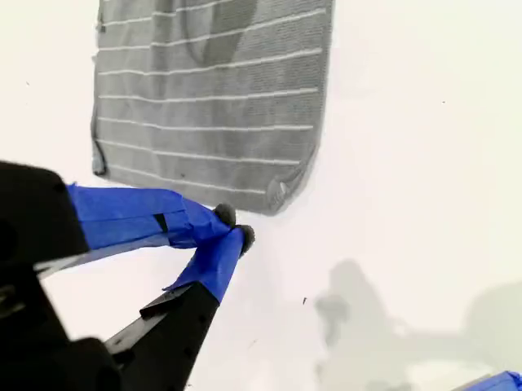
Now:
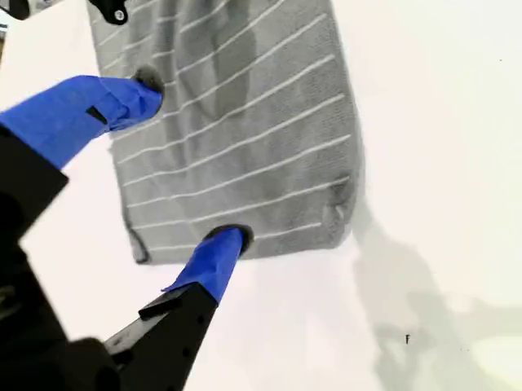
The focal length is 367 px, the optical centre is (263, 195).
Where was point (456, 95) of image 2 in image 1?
[402, 125]
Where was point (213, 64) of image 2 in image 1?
[212, 13]
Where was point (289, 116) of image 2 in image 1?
[267, 89]
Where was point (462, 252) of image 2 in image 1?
[363, 249]
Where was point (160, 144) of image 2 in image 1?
[143, 70]
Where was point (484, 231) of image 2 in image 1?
[384, 239]
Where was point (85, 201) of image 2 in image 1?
[56, 98]
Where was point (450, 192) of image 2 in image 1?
[371, 201]
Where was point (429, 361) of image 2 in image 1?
[313, 322]
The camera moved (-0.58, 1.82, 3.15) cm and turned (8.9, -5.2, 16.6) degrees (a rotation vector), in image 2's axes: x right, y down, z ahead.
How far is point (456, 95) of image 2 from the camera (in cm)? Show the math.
In image 1: (402, 125)
Lens distortion: small
Corrected for the turn = (402, 125) rotated by (-8.9, 5.2, -16.6) degrees = (419, 139)
Disparity in y = 139 - 95 = 44 px
Pixels from centre = 139 - 195 = -56 px
Depth = (focal length · move down - pixels from centre · move ahead) / disparity = (367 · 1.82 - (-56) · 3.15) / 44 = (667.94 - (-176.4)) / 44 = 844.34 / 44 = 19.2 cm
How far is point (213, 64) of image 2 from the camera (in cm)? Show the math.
In image 1: (212, 13)
Lens distortion: small
Corrected for the turn = (212, 13) rotated by (-8.9, 5.2, -16.6) degrees = (209, 96)
Disparity in y = 96 - 64 = 32 px
Pixels from centre = 96 - 195 = -99 px
Depth = (focal length · move down - pixels from centre · move ahead) / disparity = (367 · 1.82 - (-99) · 3.15) / 32 = (667.94 - (-311.85)) / 32 = 979.79 / 32 = 30.6 cm
